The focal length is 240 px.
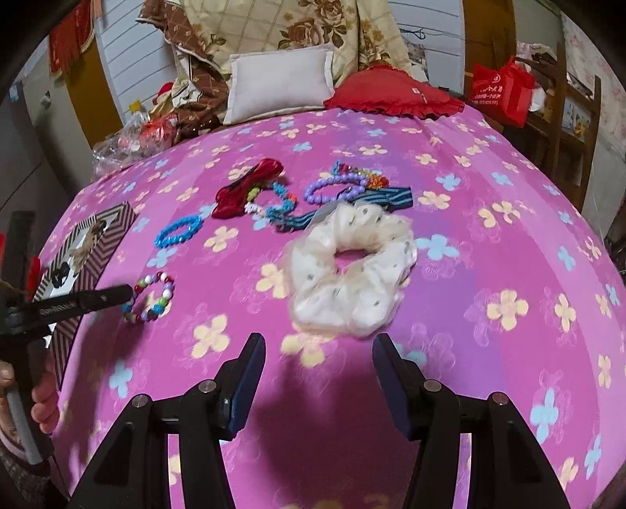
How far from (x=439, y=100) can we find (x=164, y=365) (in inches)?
30.30

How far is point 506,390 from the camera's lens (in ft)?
0.395

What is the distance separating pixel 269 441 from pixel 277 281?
5.18 inches

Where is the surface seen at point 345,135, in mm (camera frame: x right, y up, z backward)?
(59, 275, -406)

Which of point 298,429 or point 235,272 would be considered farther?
point 235,272

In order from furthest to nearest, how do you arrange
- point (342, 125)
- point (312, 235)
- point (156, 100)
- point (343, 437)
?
point (156, 100), point (342, 125), point (312, 235), point (343, 437)

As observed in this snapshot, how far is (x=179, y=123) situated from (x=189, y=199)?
67.1 cm

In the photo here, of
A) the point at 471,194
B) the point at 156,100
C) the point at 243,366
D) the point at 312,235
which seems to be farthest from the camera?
the point at 156,100

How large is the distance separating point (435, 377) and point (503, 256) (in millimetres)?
152

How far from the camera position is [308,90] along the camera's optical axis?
2.147 feet

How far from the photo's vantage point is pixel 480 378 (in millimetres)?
132

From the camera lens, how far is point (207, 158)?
1.419ft

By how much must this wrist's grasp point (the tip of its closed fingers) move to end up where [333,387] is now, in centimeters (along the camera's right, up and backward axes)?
(1.1, -3.6, -2.0)

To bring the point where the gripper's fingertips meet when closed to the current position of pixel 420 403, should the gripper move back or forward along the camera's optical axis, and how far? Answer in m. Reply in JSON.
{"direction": "back", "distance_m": 0.061}

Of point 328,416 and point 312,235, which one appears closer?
point 328,416

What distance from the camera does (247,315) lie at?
0.192 metres

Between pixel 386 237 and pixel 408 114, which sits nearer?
pixel 386 237

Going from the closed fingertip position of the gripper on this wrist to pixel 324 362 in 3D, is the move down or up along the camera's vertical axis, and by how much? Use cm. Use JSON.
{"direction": "down", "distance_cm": 2.2}

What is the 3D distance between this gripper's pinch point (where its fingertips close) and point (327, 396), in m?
0.046

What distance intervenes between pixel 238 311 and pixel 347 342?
0.093 meters

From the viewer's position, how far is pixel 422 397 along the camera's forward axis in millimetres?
70

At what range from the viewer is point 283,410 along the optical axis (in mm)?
143

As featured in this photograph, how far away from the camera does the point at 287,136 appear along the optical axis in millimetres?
431

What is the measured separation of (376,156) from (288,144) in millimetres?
173

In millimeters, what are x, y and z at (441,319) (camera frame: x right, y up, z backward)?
(98, -32, -167)

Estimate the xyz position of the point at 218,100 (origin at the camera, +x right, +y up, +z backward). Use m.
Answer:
(-0.367, 0.674, -0.677)

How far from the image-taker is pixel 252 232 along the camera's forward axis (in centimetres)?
25.5
